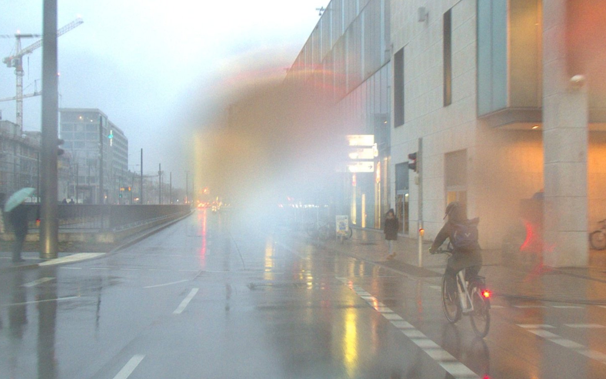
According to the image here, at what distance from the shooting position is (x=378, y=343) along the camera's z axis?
1170 inches

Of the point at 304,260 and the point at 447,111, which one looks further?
the point at 304,260

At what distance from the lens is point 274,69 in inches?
1172

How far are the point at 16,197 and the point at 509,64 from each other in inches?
609

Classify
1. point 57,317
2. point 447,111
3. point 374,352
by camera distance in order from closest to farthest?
1. point 57,317
2. point 447,111
3. point 374,352

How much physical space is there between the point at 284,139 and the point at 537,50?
39.6 feet

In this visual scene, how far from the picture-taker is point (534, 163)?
24.8 metres

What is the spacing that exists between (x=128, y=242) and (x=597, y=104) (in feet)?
56.0

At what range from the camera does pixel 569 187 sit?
18.8m

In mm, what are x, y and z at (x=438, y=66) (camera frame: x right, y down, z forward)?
(5707, -4965, 28642)

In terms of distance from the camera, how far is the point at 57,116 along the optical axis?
60.2 ft

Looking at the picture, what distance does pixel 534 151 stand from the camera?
79.5 ft

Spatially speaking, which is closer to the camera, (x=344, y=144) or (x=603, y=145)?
(x=603, y=145)

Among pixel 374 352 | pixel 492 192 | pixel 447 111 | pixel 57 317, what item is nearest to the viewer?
pixel 57 317

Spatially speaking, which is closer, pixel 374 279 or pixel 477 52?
pixel 477 52

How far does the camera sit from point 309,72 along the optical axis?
29.9 meters

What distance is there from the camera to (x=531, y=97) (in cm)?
2160

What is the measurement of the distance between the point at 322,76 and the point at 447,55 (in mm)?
5463

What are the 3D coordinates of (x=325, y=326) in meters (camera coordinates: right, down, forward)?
(0.99, 5.80, 29.93)

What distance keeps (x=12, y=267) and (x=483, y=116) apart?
1651cm

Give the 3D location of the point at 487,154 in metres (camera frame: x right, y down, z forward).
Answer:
(6.70, -1.21, 24.61)

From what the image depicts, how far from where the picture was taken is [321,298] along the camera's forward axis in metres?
34.6

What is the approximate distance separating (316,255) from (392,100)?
10.1m
